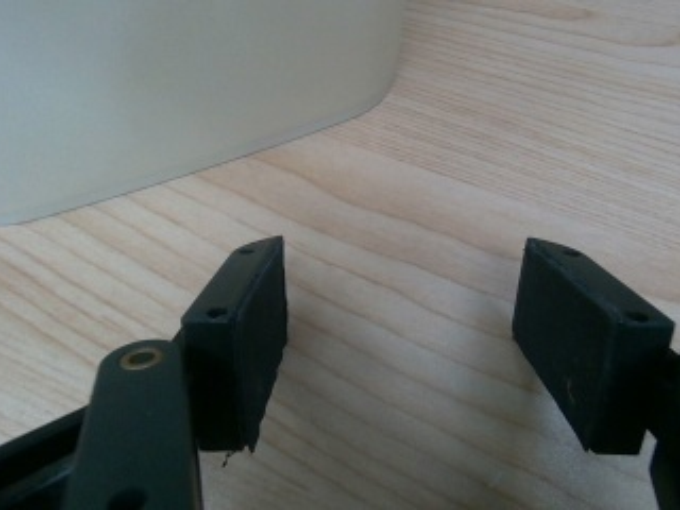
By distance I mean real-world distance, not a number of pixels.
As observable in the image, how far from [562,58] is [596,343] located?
4.86 inches

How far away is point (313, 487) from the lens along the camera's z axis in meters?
0.094

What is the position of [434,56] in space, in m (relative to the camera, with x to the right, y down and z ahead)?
(0.033, -0.068, 0.157)

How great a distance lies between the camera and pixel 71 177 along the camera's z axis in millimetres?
121

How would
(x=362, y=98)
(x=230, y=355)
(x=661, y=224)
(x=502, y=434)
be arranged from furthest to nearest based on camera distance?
(x=362, y=98), (x=661, y=224), (x=502, y=434), (x=230, y=355)

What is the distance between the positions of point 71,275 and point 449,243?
0.323 ft

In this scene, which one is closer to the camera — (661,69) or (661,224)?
(661,224)

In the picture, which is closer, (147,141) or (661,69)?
(147,141)

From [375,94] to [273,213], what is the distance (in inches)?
1.98

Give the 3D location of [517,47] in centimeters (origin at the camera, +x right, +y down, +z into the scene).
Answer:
(6.2, -7.2, 15.7)

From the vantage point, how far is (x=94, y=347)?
4.37 inches

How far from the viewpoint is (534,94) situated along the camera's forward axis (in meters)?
0.146

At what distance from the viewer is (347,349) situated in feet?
0.353

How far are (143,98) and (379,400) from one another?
0.088 m

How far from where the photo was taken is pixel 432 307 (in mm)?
112

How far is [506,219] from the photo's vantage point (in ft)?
0.403

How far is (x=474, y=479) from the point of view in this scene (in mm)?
93
